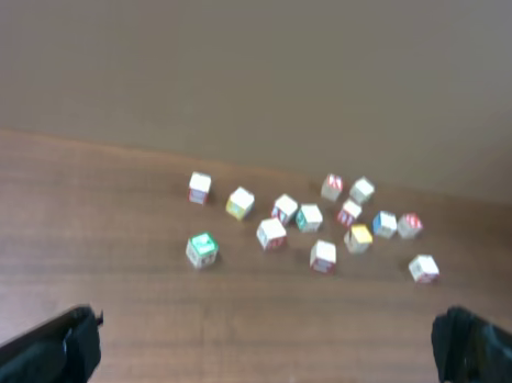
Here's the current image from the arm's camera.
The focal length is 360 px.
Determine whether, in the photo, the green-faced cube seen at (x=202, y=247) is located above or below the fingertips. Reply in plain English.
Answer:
The green-faced cube seen at (x=202, y=247) appears above the fingertips in the photo.
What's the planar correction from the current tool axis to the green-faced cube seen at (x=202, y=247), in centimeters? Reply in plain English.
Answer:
Go 9 cm left and 19 cm down.
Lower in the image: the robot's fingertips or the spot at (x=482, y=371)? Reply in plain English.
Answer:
The spot at (x=482, y=371) is lower in the image.
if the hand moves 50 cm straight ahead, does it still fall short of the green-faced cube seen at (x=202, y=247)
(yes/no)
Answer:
no
